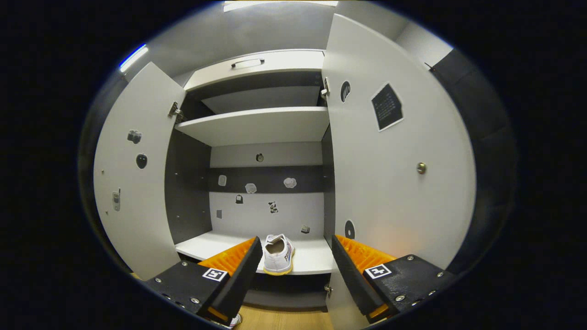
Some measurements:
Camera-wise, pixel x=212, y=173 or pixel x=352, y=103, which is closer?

pixel x=352, y=103

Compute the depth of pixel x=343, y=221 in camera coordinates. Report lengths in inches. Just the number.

9.2

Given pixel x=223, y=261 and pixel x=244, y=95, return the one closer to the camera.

pixel x=223, y=261

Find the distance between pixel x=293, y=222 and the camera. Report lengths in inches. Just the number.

21.8

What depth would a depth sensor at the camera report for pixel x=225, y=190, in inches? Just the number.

22.8

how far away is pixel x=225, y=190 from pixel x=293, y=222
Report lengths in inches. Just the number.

12.8

